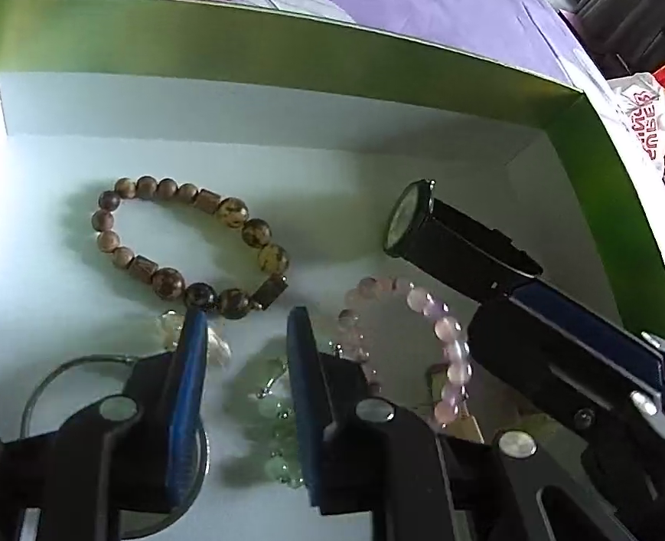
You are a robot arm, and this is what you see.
Work out how far the spot at pixel <601, 191> is from the camera's viewpoint.
Answer: approx. 21.5 cm
is the spot at pixel <68, 402> more distant from the lens than the spot at pixel <14, 28>
Answer yes or no.
Answer: yes
What's the as-the-crow-flies distance from the spot at pixel <14, 28> to the spot at pixel <601, 191>?
Answer: approx. 26.4 cm
Say the depth of the spot at pixel <585, 168>.
Answer: approx. 22.2 cm
Is the gap between the camera and the spot at pixel <343, 238> smaller than 9 cm? Answer yes or no.
Answer: no
Estimate how far from the lens the spot at pixel <602, 114> is.
Answer: approx. 40.0 cm
distance from camera to the spot at pixel <291, 496>?
Answer: approx. 15.0 cm
